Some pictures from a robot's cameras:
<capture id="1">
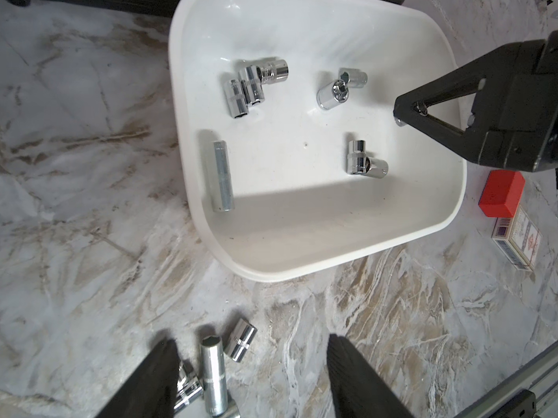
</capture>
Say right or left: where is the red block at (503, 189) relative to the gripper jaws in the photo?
Right
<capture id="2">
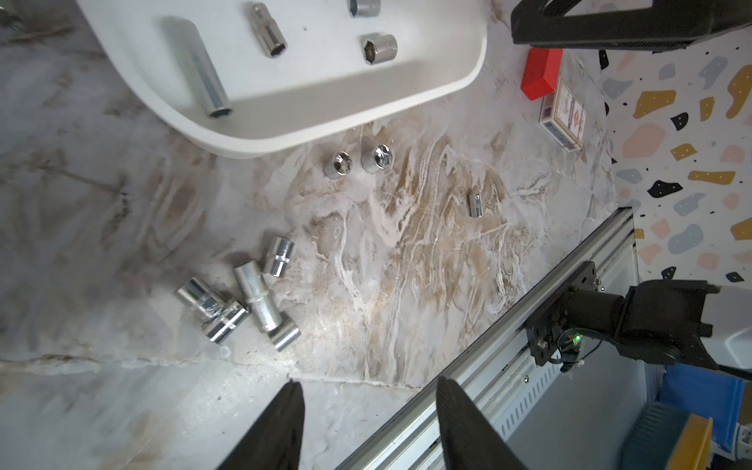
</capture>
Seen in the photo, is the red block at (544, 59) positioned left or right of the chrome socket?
Right
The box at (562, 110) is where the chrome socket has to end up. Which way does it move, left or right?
Right
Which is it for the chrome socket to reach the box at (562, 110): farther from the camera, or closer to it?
Farther
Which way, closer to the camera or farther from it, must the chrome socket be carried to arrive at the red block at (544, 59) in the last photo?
Farther
